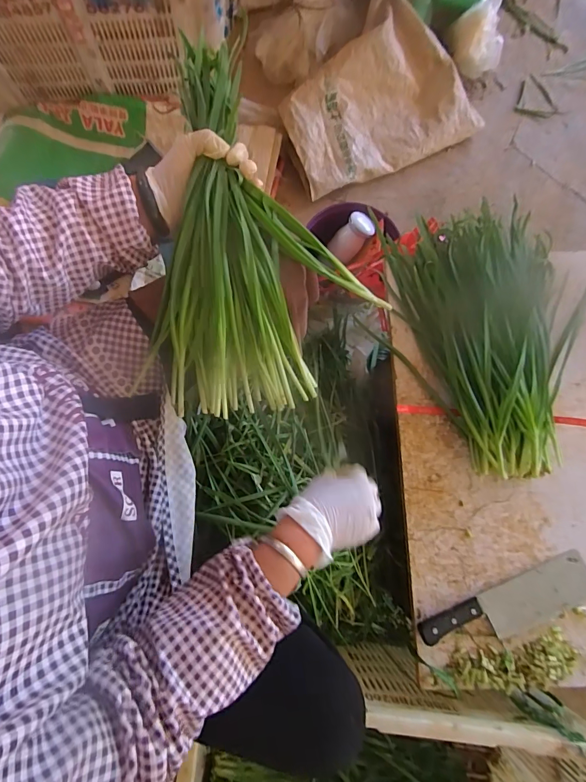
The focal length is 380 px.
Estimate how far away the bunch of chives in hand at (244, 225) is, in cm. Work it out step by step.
Opposite edges: (241, 32), (206, 413)
Actual size ≈ 44.3 cm
Apparent size = √((241 - 206)² + (413 - 32)²) = 383 px
Distance from the camera = focal length × actual size / apparent size = 380 × 44.3 / 383 = 44.0 cm
